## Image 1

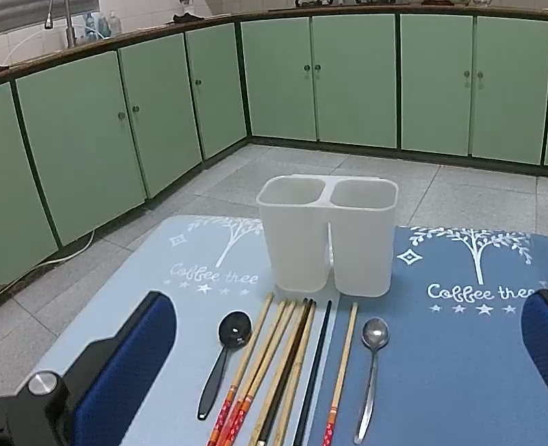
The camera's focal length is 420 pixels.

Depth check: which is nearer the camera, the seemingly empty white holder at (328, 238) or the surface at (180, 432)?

surface at (180, 432)

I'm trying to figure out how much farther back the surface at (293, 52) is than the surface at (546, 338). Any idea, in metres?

2.02

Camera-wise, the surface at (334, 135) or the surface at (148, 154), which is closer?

surface at (148, 154)

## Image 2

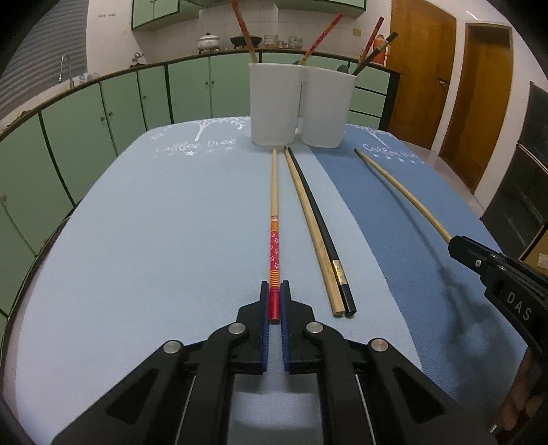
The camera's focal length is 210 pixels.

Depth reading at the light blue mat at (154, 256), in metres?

0.14

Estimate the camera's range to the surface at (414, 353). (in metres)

0.10

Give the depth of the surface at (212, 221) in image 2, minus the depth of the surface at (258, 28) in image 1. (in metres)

-1.98

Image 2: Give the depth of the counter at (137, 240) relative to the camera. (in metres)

0.15

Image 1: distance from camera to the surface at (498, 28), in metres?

1.49

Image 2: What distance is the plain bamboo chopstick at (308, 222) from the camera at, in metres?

0.17

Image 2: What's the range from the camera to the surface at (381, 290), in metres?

0.13

